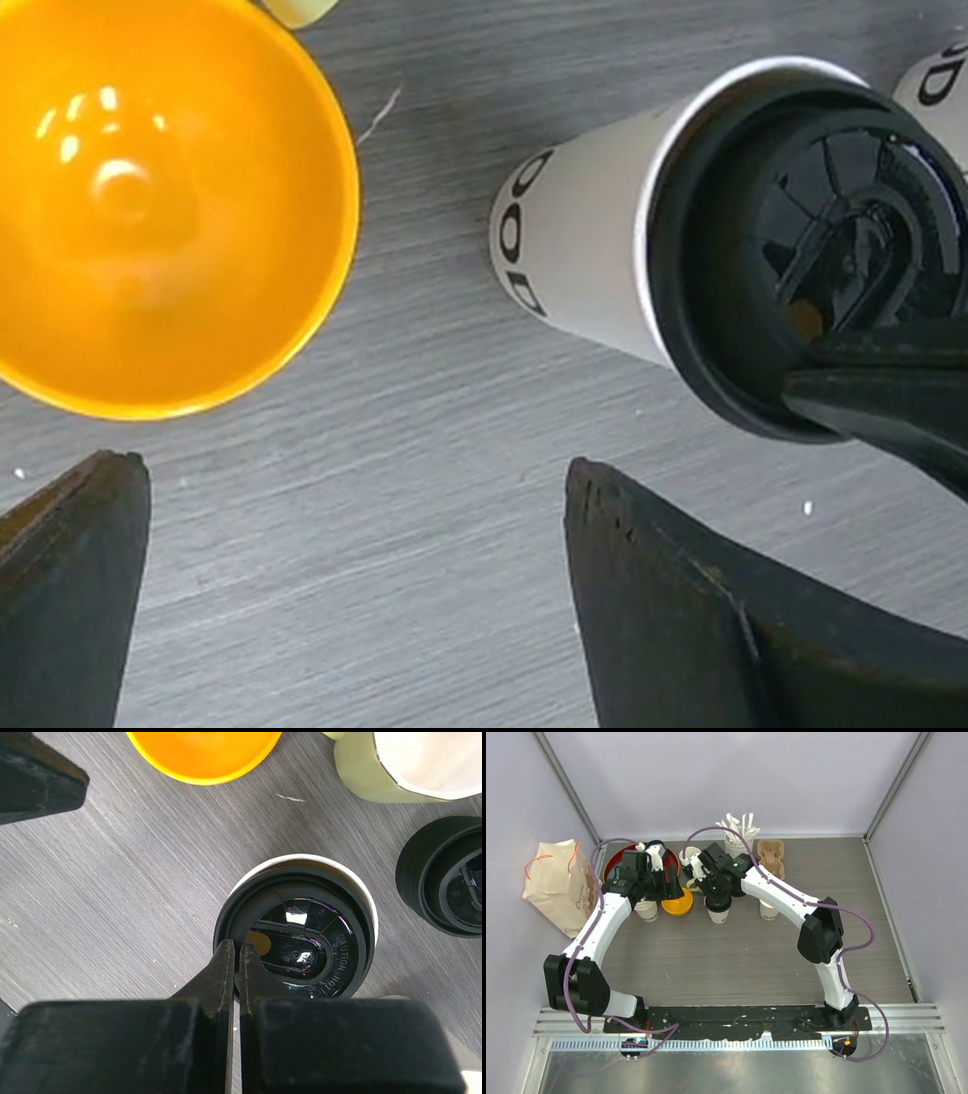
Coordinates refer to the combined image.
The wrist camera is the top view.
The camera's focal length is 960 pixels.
How far does the orange bowl located at (132, 182) lie from the point of view of this shot? Answer in a sentence. -> The distance between the lens and the orange bowl located at (132, 182) is 26 centimetres.
Is the distance from the camera to the spot at (851, 656) greater than the distance to the spot at (347, 416)? -> no
Is the spot at (15, 104) more than 15 centimetres from where the picture was taken? -> yes
Say the depth of the spot at (416, 450). Answer in a sentence. -> Along the camera's viewing axis, the spot at (416, 450) is 33 centimetres out.
Find the distance between the spot at (554, 267) and the camera. Answer in a sentence. -> The z-distance from the camera to the spot at (554, 267) is 28 centimetres.
camera to the spot at (964, 587) distance pls
Answer in a sentence. -> The image puts the spot at (964, 587) at a depth of 46 centimetres.
